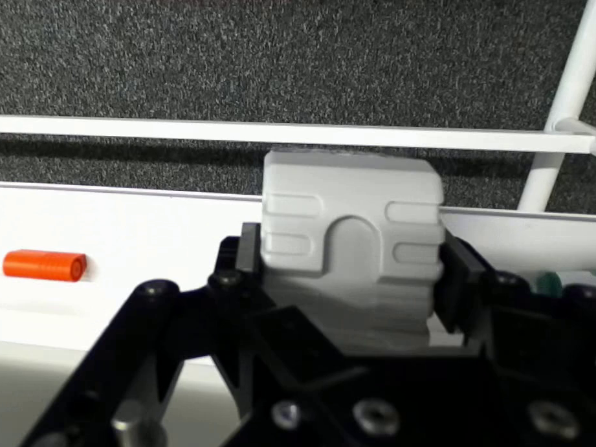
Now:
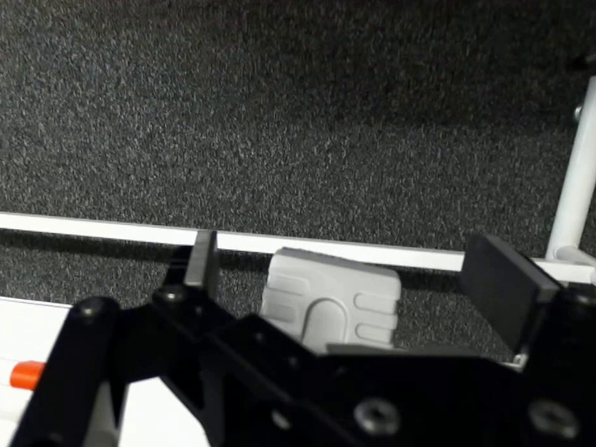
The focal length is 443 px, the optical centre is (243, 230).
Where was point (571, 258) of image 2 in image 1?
[571, 129]
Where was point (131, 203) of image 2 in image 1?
[108, 99]
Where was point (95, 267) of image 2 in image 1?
[78, 170]
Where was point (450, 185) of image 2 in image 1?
[449, 59]
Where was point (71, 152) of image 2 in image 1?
[35, 44]
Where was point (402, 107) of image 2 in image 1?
out of view
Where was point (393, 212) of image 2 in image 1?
[387, 93]
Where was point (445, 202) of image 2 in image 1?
[443, 79]
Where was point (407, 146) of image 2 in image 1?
[405, 17]
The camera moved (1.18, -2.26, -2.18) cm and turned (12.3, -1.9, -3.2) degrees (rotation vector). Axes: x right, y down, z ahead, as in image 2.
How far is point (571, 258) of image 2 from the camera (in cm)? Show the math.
Same point in image 1: (571, 129)
Lens distortion: small
With the camera's turn undone = (571, 129) rotated by (-12.3, 1.9, 3.2) degrees = (590, 243)
Shift in x = 590 - 571 = 19 px
Pixels from centre = 590 - 243 = 347 px
Depth = (focal length * move right - pixels from centre * move ahead) / shift = (443 * 1.18 - 347 * (-2.18)) / 19 = (522.74 - (-756.46)) / 19 = 1279.2 / 19 = 67.3 cm
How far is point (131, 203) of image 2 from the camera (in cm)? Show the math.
Same point in image 1: (108, 99)
Lens distortion: small
With the camera's turn undone = (108, 99) rotated by (-12.3, 1.9, 3.2) degrees = (134, 192)
Shift in y = 192 - 203 = -11 px
Pixels from centre = 192 - 230 = -38 px
Depth = (focal length * move down - pixels from centre * move ahead) / shift = (443 * (-2.26) - (-38) * (-2.18)) / (-11) = (-1001.18 - 82.84) / (-11) = -1084.02 / (-11) = 98.5 cm
